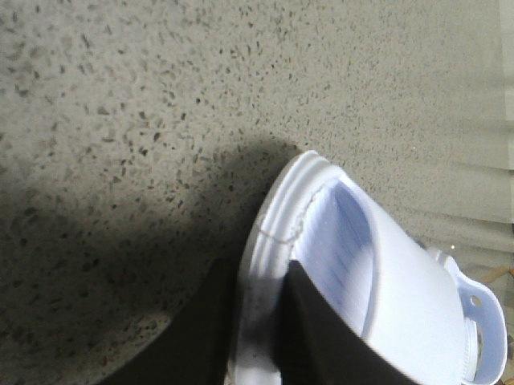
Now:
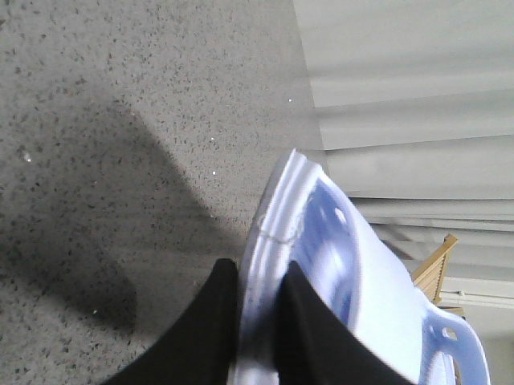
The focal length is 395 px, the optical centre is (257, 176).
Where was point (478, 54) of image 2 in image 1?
out of view
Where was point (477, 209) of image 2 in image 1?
out of view
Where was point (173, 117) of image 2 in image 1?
[387, 123]
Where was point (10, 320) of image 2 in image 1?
hidden
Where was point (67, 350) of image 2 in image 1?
hidden
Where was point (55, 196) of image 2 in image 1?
hidden
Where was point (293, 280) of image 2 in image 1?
on the gripper
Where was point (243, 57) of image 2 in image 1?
[451, 63]
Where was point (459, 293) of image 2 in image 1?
out of view
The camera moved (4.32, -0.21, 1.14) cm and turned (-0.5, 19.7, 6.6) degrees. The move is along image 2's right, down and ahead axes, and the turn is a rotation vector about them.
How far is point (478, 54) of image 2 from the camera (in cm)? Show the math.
Match in image 1: out of view, so can't triangulate
Depth by eye ≈ 59.4 cm
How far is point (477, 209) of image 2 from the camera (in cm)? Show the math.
Match in image 1: out of view, so can't triangulate
Depth by eye ≈ 93.7 cm
